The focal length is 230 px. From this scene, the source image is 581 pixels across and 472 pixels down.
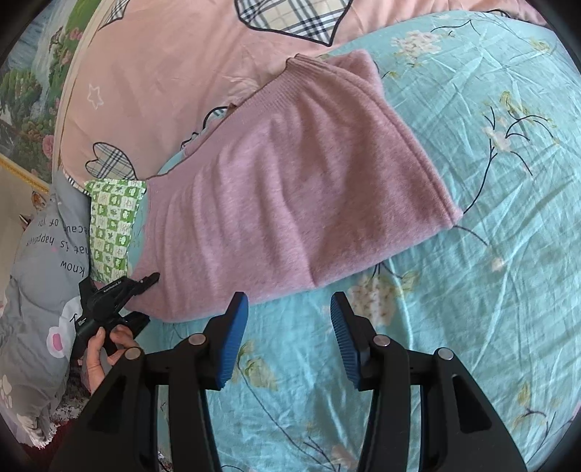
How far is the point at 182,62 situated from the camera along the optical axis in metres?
0.256

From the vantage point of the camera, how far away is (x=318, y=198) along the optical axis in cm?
20.8

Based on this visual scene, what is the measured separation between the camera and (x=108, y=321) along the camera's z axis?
0.220m

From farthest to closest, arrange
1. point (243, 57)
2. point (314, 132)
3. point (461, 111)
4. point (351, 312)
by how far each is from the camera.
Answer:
point (243, 57)
point (314, 132)
point (461, 111)
point (351, 312)

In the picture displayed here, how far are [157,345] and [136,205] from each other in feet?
1.313

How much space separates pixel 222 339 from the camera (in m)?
0.079

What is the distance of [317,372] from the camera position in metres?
0.168

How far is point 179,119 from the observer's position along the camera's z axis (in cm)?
36.4

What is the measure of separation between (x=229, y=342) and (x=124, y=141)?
0.527 m

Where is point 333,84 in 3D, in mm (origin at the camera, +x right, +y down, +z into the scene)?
(46, -163, 199)

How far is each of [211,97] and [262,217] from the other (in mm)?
274

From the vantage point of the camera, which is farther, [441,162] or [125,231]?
[125,231]

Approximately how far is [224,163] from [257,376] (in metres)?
0.267

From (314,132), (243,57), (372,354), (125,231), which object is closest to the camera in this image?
(372,354)

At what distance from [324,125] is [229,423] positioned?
0.343 meters

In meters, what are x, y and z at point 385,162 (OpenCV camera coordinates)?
(0.073, -0.057, 0.157)

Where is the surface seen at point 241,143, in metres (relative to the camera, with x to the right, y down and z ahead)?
(-0.065, -0.124, 0.279)

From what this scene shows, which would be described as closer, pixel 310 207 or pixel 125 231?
pixel 310 207

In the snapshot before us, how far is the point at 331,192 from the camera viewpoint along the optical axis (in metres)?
0.198

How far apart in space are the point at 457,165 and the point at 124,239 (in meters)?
0.713

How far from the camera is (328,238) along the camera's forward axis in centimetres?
19.7

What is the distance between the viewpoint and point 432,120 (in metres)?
0.157

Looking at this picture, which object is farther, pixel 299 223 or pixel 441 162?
pixel 299 223
